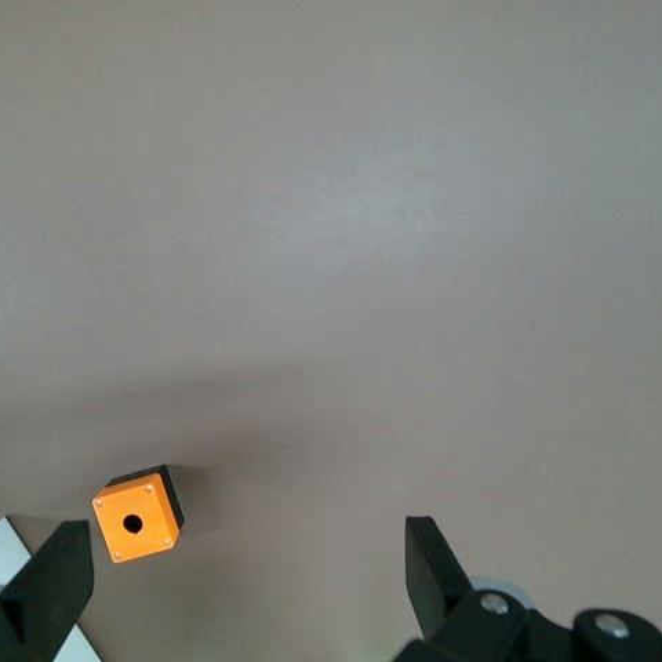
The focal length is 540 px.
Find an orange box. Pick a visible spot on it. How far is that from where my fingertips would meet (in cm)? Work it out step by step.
Where the fingertips would meet: pixel (249, 527), depth ≈ 16.4 cm
Orange box: pixel (138, 510), depth ≈ 58.2 cm
Ahead = object depth - fingertip depth = 58.2 - 16.4 = 41.8 cm
Right of the fingertips ≈ -14.9 cm
Down from the fingertips ≈ 13.5 cm
Distance = √(ahead² + right² + down²) = √(41.8² + (-14.9)² + 13.5²) = 46.4 cm
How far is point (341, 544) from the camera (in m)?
0.646
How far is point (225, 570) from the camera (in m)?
0.653
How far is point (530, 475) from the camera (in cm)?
63.1
